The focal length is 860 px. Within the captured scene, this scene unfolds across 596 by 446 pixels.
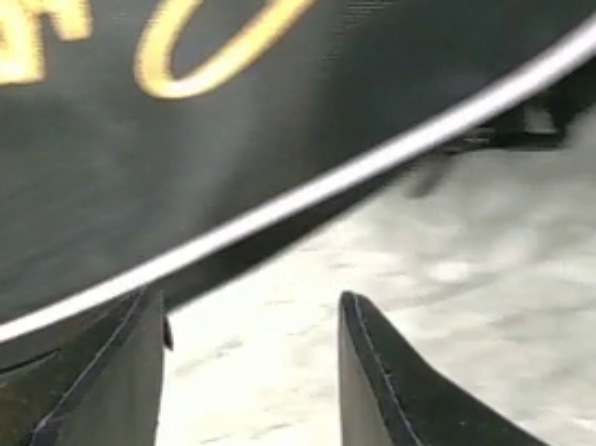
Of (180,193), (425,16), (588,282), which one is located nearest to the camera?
(425,16)

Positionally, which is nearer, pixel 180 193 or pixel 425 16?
pixel 425 16

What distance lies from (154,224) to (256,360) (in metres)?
0.06

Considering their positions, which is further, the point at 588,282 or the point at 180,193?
the point at 588,282

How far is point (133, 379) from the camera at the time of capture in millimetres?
124

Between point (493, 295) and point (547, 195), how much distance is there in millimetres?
26

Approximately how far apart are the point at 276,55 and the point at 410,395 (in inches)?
2.75

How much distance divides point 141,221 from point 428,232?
6.2 centimetres

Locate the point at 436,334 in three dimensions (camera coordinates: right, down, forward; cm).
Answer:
(3.1, 2.5, 19.4)

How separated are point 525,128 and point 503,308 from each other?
4.1 centimetres

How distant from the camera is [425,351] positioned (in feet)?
0.64

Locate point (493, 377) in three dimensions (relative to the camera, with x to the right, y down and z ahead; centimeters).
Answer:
(4.4, 3.5, 19.5)

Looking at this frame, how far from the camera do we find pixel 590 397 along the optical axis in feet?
0.63

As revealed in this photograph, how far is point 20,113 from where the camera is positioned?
0.16m

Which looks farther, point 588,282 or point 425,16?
point 588,282

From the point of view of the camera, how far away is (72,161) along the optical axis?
162mm

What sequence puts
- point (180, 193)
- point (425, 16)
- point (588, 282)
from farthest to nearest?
point (588, 282) > point (180, 193) > point (425, 16)

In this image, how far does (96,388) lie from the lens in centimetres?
10.0

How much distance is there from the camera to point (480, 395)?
0.648 ft

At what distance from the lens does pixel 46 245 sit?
0.17 m

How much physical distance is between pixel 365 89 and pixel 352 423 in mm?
59

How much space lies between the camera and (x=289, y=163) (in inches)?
6.07

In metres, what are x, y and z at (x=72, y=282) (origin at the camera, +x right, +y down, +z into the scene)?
(-0.046, 0.012, 0.174)
